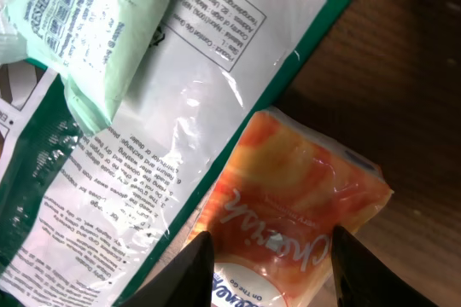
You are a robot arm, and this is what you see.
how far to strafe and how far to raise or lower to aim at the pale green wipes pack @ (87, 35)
left: 5.1 centimetres; up: 6.9 centimetres
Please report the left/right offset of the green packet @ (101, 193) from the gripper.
left: 6.9 centimetres
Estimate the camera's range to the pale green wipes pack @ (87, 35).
~7.8 centimetres
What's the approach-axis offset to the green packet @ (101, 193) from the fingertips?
~2.5 centimetres
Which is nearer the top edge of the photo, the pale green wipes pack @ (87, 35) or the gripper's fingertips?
the pale green wipes pack @ (87, 35)
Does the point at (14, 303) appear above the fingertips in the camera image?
no
